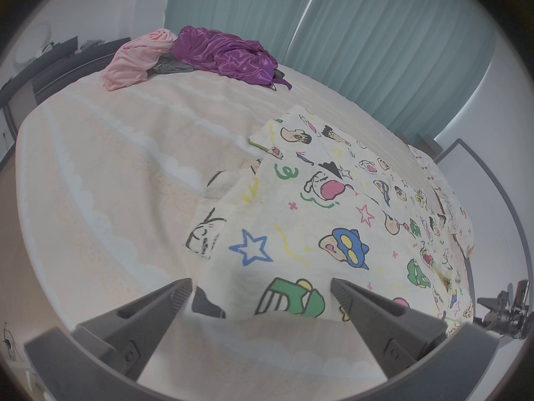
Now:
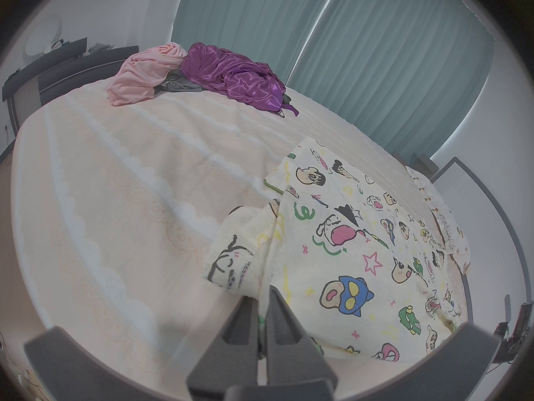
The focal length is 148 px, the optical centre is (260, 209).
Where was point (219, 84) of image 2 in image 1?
[210, 63]
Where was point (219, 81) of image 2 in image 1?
[210, 60]
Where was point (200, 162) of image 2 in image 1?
[186, 125]
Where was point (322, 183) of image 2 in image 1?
[307, 142]
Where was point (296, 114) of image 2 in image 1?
[289, 87]
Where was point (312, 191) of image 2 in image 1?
[296, 148]
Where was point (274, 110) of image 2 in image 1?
[265, 83]
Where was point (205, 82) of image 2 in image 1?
[196, 63]
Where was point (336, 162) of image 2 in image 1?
[326, 127]
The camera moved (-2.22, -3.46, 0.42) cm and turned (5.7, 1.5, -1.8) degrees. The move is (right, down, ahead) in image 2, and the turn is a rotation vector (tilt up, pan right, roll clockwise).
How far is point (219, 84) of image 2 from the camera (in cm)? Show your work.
In image 1: (210, 63)
Lens distortion: too large to triangulate
Estimated depth ~ 31.0 cm
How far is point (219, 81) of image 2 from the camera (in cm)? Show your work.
In image 1: (210, 60)
Lens distortion: too large to triangulate
Estimated depth ~ 30.7 cm
